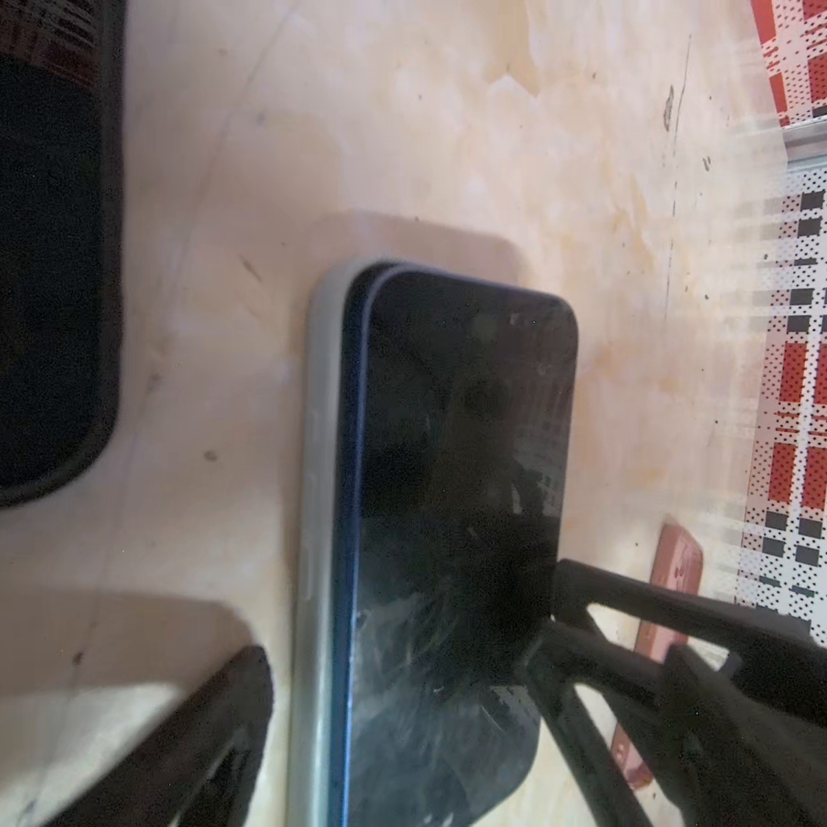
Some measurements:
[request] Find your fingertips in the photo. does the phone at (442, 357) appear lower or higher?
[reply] In the photo, the phone at (442, 357) appears higher than the fingertips.
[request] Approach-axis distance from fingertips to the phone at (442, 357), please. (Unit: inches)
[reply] The phone at (442, 357) is 1.7 inches ahead.
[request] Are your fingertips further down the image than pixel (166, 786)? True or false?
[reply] False.
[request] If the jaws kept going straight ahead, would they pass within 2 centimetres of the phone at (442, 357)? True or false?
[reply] false
